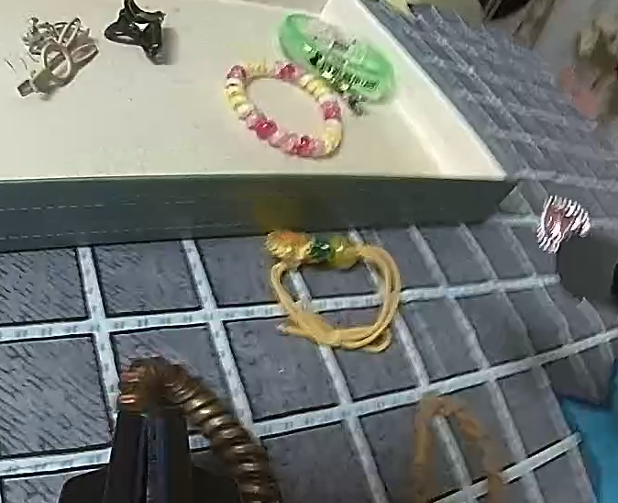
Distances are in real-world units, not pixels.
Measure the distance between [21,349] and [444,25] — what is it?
52.1 cm

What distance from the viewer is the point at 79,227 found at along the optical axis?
0.571ft

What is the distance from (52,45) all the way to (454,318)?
0.222 m

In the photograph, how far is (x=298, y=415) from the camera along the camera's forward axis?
0.181 metres

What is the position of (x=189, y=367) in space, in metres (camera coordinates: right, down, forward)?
(-0.037, 0.037, 0.173)

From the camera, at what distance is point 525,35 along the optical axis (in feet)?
7.468

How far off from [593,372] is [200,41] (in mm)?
282

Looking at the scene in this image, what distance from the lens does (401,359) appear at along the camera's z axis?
8.58 inches

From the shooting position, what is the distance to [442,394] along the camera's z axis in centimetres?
21.6

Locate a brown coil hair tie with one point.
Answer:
(206,426)

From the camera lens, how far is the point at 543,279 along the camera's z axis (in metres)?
0.308

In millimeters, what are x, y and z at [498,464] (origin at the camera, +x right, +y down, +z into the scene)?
(80, 81, 207)

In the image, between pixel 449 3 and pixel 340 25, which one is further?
pixel 449 3

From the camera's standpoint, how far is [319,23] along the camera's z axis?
35.7 cm

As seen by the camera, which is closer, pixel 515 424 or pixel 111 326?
pixel 111 326

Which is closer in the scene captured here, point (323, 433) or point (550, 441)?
point (323, 433)

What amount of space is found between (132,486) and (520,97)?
0.506 meters

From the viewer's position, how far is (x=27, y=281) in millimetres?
166
